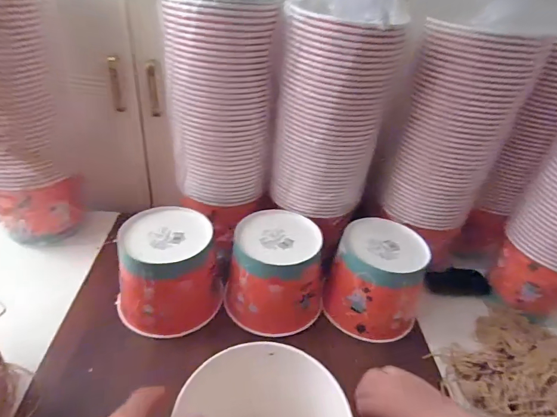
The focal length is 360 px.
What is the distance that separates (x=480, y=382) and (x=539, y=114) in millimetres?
416

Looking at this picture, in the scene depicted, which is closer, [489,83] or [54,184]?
[489,83]

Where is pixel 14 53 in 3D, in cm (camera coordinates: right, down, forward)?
(-37.6, -22.1, 51.5)

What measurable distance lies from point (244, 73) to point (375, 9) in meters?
0.195

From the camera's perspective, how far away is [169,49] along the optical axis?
19.17 inches

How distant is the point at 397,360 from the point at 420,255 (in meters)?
0.174

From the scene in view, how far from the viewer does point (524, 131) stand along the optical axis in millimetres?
592

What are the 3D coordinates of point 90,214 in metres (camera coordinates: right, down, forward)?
(-0.365, 0.011, 0.704)

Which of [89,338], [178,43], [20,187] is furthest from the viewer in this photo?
[20,187]

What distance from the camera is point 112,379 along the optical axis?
492mm

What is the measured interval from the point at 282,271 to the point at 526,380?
356 mm

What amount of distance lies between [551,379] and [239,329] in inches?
17.15

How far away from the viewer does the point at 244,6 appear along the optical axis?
1.486 ft

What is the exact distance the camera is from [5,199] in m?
0.612

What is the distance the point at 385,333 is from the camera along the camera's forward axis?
571 mm

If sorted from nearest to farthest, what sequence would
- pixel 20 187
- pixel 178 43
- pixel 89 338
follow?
pixel 178 43, pixel 89 338, pixel 20 187

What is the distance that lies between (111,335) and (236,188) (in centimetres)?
29.3

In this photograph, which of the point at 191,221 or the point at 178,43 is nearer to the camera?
the point at 178,43

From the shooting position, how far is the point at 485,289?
677 millimetres

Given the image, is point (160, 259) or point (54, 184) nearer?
point (160, 259)

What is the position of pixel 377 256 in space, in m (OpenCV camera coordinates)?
(0.150, 0.073, 0.551)

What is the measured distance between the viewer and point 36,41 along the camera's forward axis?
536mm

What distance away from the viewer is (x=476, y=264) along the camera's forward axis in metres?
0.700
